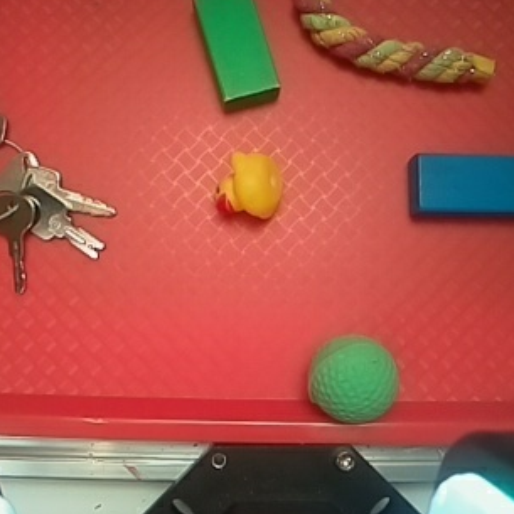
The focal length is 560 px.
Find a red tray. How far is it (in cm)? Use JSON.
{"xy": [147, 329], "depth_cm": 29.0}
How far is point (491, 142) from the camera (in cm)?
29.2
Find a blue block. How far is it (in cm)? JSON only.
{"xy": [477, 187], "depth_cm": 27.6}
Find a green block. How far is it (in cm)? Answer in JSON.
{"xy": [236, 41], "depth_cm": 28.6}
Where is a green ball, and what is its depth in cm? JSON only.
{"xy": [349, 380], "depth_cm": 25.8}
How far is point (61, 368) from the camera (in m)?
0.29
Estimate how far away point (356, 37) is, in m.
0.28
